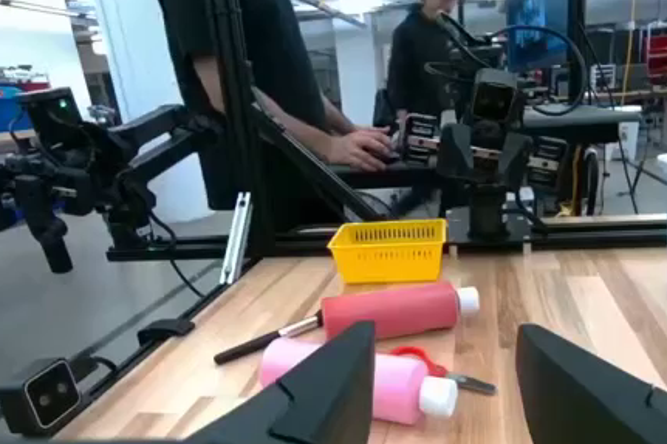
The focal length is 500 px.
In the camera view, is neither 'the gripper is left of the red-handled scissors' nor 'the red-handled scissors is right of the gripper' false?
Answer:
Yes.
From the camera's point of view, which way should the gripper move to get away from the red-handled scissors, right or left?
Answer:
Left.
